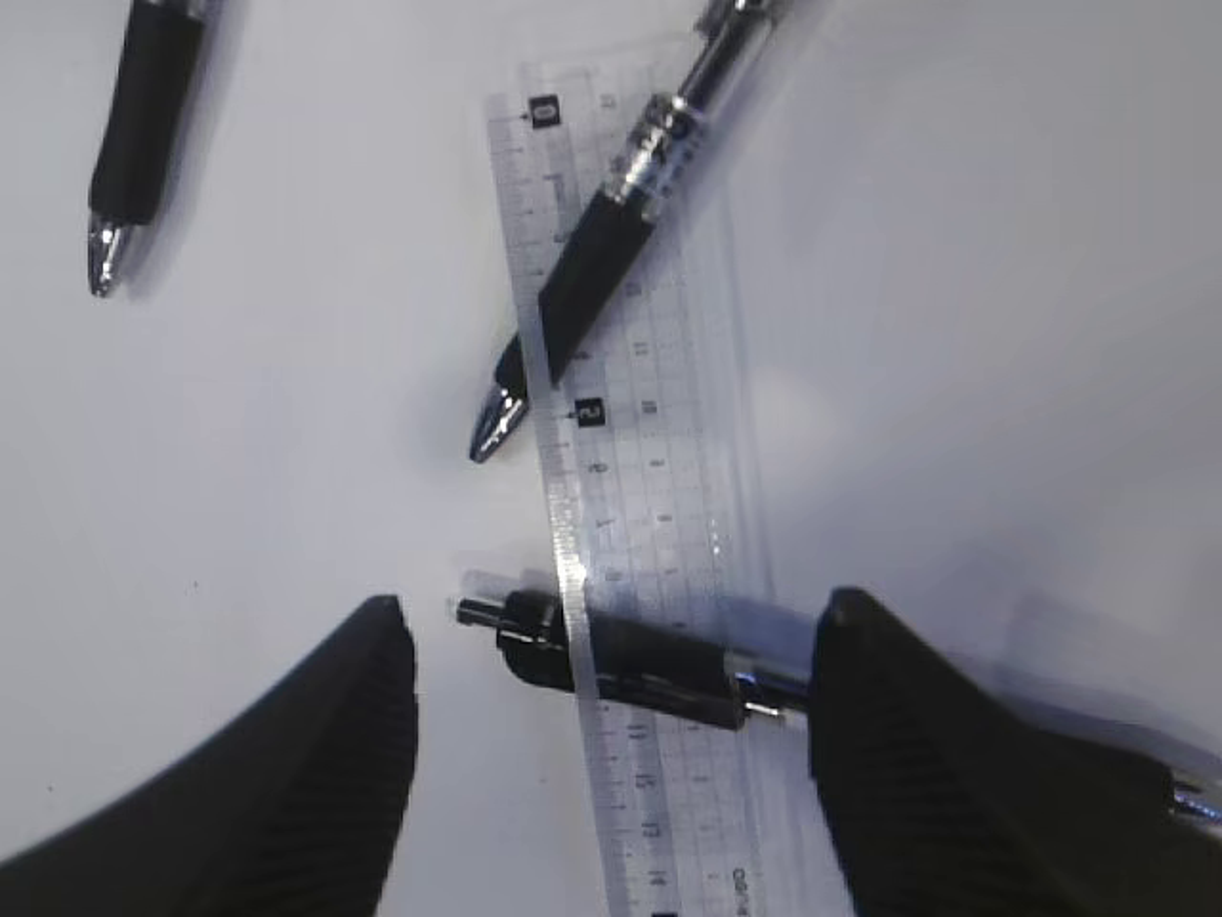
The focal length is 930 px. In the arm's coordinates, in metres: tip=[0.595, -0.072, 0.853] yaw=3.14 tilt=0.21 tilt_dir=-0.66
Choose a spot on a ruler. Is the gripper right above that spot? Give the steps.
Ruler: pixel (638, 459)
Going straight down, the gripper lands at: (648, 476)
Gap right in the picture: about -0.002 m
Gap up in the picture: about 0.003 m
Picture right, in the arm's axes = (cos(yaw), sin(yaw)) = (cos(3.14), sin(3.14)) = (-1.000, 0.002)
Picture up, in the arm's axes = (-sin(yaw), cos(yaw)) = (-0.002, -1.000)
Move = gap right * picture right + gap up * picture up = -0.002 * (-1.000, 0.002) + 0.003 * (-0.002, -1.000) = (0.002, -0.003) m
Target = tip + move = (0.595, -0.072) + (0.002, -0.003) = (0.597, -0.075) m
Length of the move = sqrt(0.002^2 + (-0.003)^2) = 0.004 m
Lined up (within 0.02 m)? 0.004 < 0.02, so yes
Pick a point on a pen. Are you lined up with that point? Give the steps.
Pen: pixel (163, 37)
Going straight down, the gripper lands at: (648, 476)
Gap right in the picture: about -0.088 m
Gap up in the picture: about 0.075 m
Picture right, in the arm's axes = (cos(yaw), sin(yaw)) = (cos(3.14), sin(3.14)) = (-1.000, 0.002)
Picture up, in the arm's axes = (-sin(yaw), cos(yaw)) = (-0.002, -1.000)
Move = gap right * picture right + gap up * picture up = -0.088 * (-1.000, 0.002) + 0.075 * (-0.002, -1.000) = (0.088, -0.075) m
Target = tip + move = (0.595, -0.072) + (0.088, -0.075) = (0.683, -0.147) m
Length of the move = sqrt(0.088^2 + (-0.075)^2) = 0.116 m
Lined up (within 0.02 m)? 0.116 >= 0.02, so no
